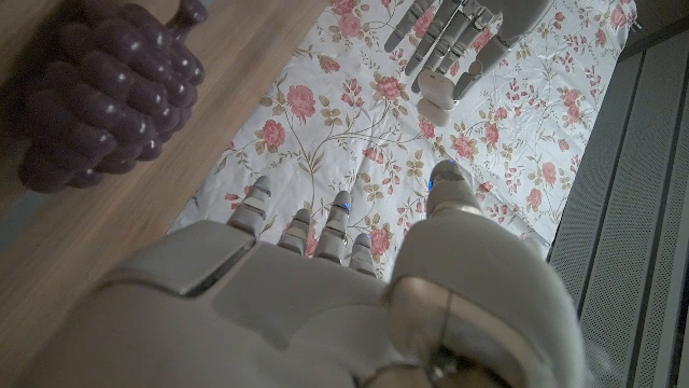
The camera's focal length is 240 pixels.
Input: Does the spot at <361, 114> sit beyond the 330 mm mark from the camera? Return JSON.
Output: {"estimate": true}
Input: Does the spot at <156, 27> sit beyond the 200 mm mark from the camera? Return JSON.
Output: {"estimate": false}
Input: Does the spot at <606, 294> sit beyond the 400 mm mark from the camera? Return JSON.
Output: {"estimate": true}
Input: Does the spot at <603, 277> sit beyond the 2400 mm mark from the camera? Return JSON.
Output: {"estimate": false}
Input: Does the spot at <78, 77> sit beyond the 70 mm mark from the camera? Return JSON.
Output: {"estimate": true}
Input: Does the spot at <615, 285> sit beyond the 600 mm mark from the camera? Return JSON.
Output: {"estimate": true}
